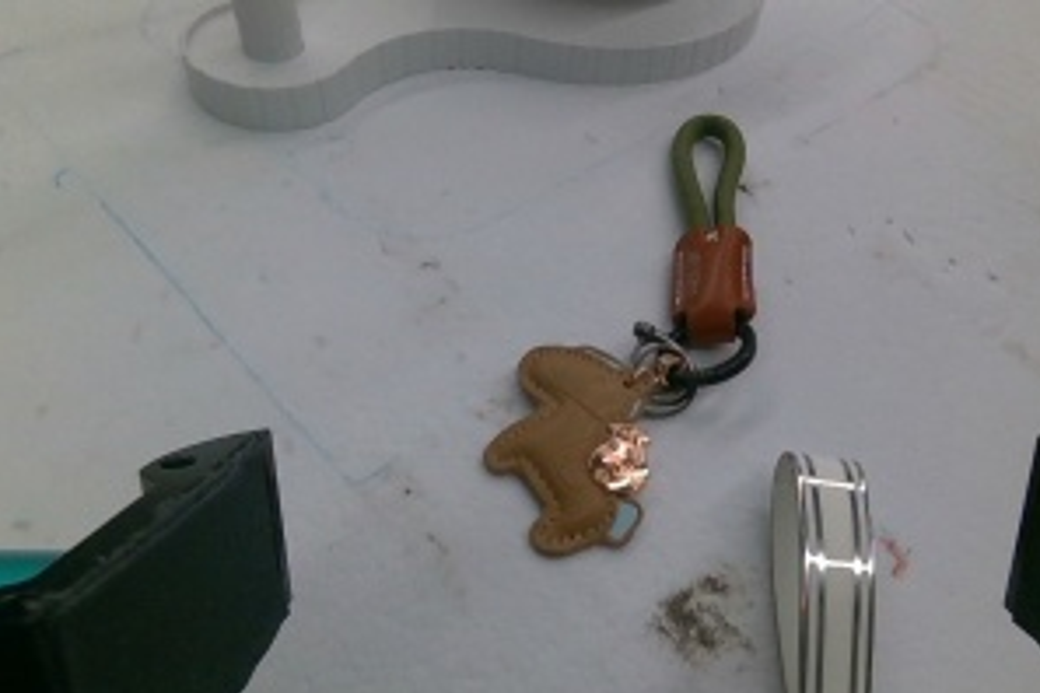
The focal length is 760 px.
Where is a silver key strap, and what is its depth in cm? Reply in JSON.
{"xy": [824, 614], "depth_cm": 16.2}
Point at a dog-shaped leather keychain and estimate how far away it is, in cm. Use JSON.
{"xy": [579, 439], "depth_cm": 19.1}
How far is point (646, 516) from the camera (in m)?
0.19
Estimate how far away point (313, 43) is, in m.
0.26
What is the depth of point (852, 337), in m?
0.23
